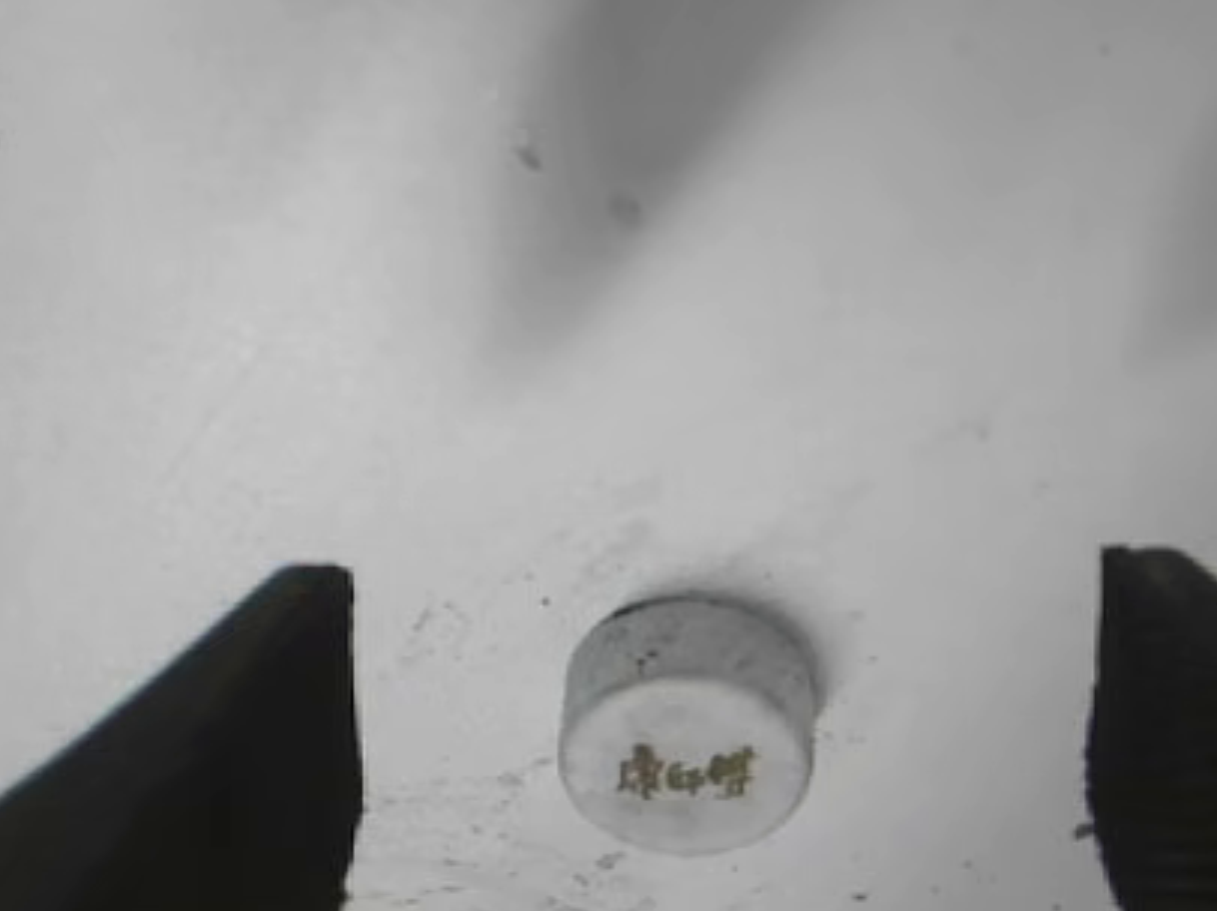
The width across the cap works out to 3 cm.
